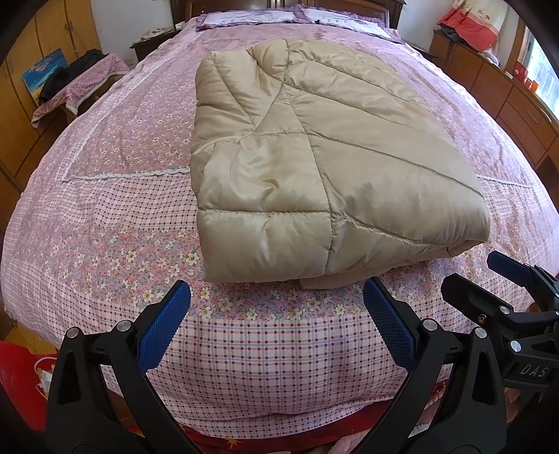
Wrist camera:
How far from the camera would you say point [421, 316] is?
13.9 centimeters
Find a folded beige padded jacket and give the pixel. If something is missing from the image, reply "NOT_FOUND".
[314, 168]
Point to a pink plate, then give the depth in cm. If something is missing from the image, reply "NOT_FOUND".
NOT_FOUND
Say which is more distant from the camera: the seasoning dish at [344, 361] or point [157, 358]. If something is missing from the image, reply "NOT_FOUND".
NOT_FOUND
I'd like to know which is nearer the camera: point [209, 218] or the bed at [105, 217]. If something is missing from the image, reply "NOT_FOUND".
point [209, 218]
